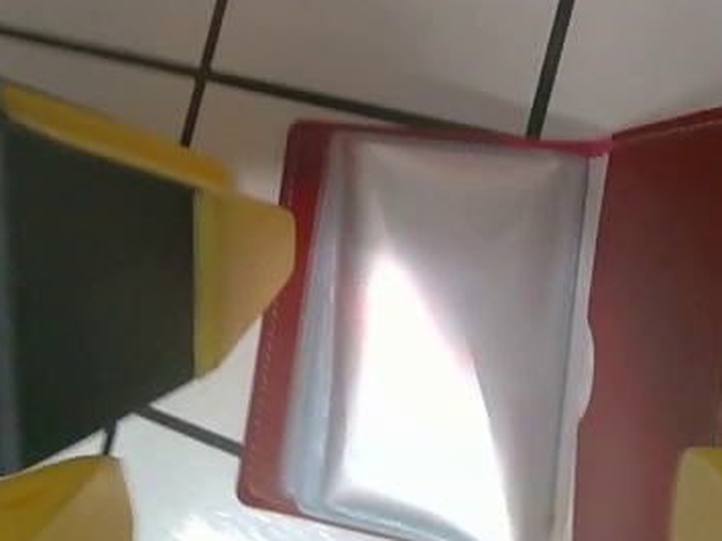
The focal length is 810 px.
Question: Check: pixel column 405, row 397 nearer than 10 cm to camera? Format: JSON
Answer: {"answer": false}

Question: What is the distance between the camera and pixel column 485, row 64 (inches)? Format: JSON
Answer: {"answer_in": 8.1}

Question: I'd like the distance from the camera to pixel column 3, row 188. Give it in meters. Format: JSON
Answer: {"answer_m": 0.121}

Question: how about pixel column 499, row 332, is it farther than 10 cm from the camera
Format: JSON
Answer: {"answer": true}

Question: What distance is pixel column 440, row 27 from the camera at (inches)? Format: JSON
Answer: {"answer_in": 8.2}

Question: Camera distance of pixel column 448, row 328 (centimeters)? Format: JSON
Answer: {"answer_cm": 20.8}

